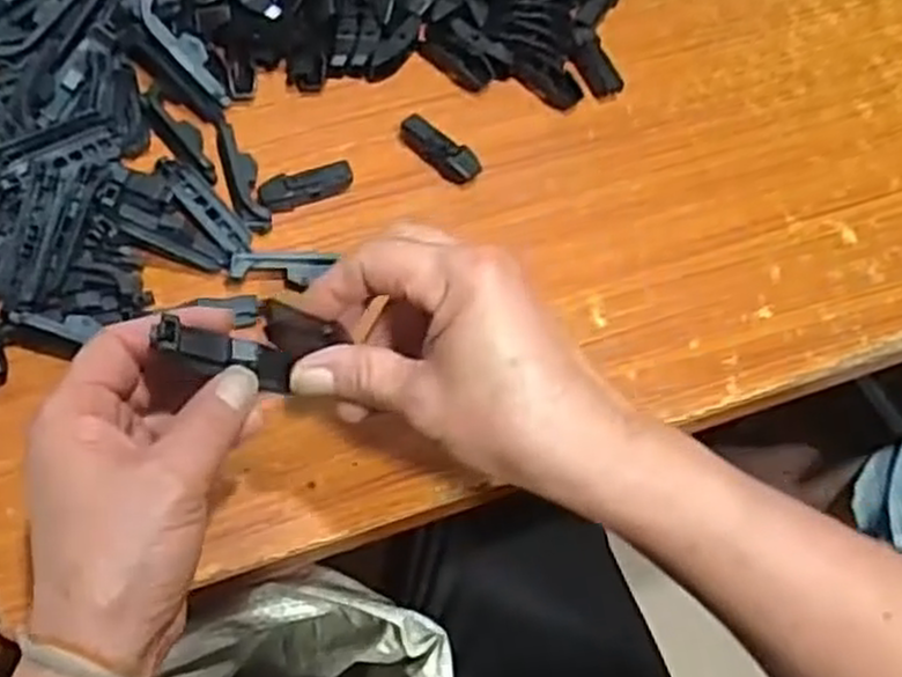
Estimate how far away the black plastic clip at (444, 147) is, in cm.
50.9
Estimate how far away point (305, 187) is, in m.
0.488
